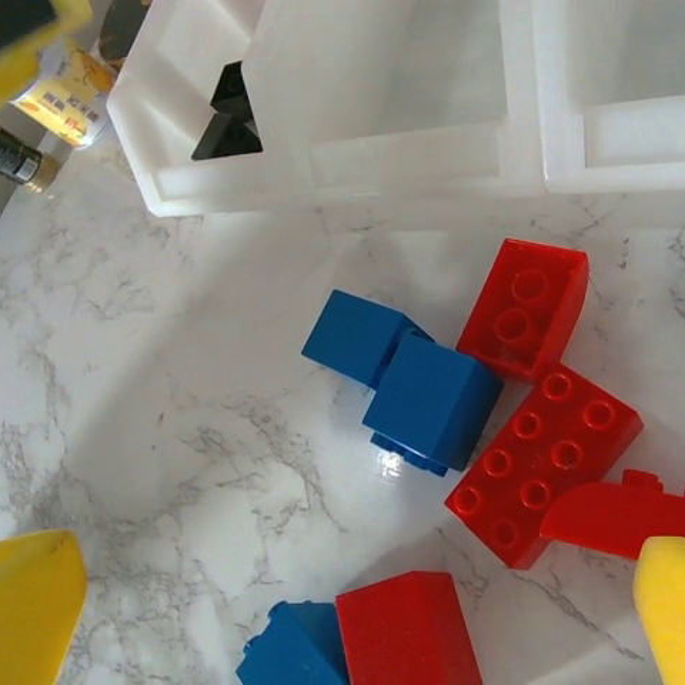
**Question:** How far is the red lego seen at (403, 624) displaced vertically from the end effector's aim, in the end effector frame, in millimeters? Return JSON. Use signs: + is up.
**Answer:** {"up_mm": -81}

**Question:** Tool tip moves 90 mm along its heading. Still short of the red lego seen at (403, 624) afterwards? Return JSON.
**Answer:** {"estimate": false}

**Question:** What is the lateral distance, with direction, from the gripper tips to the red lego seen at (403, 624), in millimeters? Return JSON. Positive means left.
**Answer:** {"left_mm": -13}

